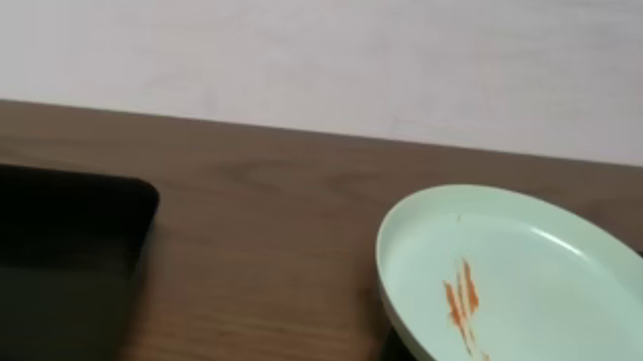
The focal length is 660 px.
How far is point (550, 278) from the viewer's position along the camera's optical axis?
1.341 feet

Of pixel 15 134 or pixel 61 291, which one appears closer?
pixel 61 291

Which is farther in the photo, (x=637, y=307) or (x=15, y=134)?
(x=15, y=134)

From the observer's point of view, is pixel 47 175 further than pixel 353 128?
No

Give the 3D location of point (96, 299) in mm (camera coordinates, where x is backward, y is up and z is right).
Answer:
(-360, -68, -129)

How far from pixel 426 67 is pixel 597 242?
230 mm

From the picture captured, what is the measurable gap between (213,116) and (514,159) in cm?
27.4

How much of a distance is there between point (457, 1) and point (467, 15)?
15mm

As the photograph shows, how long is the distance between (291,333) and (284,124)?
28.4 centimetres

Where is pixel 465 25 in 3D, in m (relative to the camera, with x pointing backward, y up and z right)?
(-0.580, 0.128, 0.116)

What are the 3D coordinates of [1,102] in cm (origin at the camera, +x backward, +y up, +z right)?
(-58.4, 7.4, -29.8)

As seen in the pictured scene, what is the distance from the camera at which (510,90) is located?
0.610 metres

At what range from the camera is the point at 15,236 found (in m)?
0.399

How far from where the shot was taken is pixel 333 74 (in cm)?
59.3

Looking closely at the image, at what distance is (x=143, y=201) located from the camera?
391 mm

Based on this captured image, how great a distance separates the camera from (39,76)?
0.576 m

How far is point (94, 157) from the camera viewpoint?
1.686ft

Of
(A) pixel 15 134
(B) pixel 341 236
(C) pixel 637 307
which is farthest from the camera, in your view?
(A) pixel 15 134

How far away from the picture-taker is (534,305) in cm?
38.7

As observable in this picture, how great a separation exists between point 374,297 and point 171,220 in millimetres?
148

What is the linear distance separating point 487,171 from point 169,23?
0.302 m

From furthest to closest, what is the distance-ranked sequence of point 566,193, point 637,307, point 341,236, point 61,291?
point 566,193 → point 341,236 → point 637,307 → point 61,291

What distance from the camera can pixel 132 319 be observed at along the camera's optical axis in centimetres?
35.3
